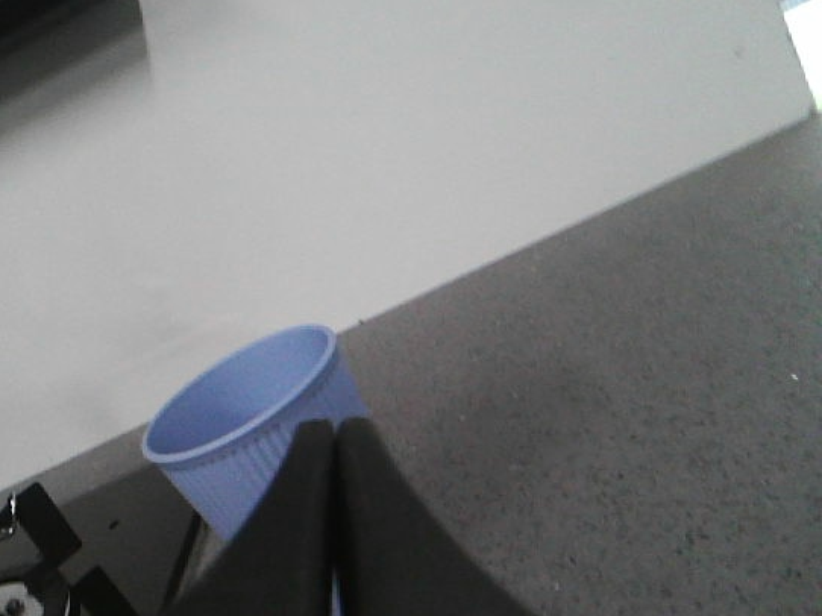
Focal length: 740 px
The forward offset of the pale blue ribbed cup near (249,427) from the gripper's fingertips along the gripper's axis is 11.5 centimeters.
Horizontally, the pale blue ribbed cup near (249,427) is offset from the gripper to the left.
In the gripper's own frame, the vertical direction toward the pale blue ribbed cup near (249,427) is down.
